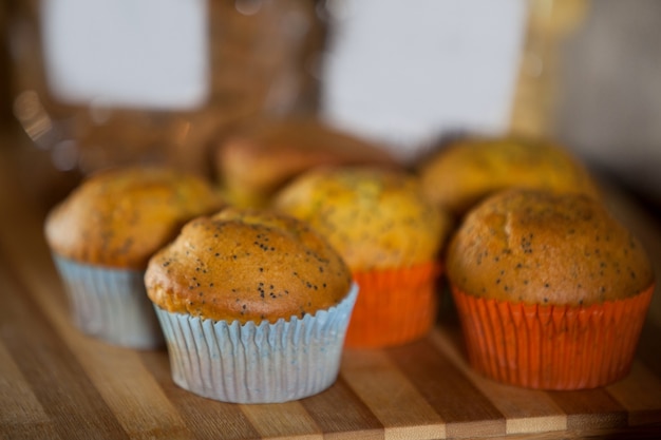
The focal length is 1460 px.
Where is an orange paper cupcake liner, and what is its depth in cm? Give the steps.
Position in the image: (551, 341)
Edge pixels: (465, 339), (636, 341)
Size in the image = √((636 - 465)² + (341 - 339)²) = 171 px
Real size ≈ 5.9 cm
Depth = focal length × real size / size in the image = 1460 × 5.9 / 171 = 50.4 cm
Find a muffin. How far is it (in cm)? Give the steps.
Position in the image: (252, 307)
Edge pixels: (162, 250), (339, 362)
Size in the image = √((339 - 162)² + (362 - 250)²) = 209 px
Real size ≈ 7.1 cm
Depth = focal length × real size / size in the image = 1460 × 7.1 / 209 = 49.6 cm
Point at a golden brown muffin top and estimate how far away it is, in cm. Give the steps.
Position in the image: (246, 269)
Edge pixels: (147, 269), (347, 269)
Size in the image = 347 - 147 = 200 px
Real size ≈ 6.8 cm
Depth = focal length × real size / size in the image = 1460 × 6.8 / 200 = 49.6 cm
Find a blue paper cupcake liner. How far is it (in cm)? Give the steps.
Position in the image: (258, 354)
Edge pixels: (171, 360), (340, 349)
Size in the image = √((340 - 171)² + (360 - 349)²) = 169 px
Real size ≈ 5.8 cm
Depth = focal length × real size / size in the image = 1460 × 5.8 / 169 = 50.1 cm
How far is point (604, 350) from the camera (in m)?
0.51
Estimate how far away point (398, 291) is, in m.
0.55
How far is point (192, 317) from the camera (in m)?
0.49
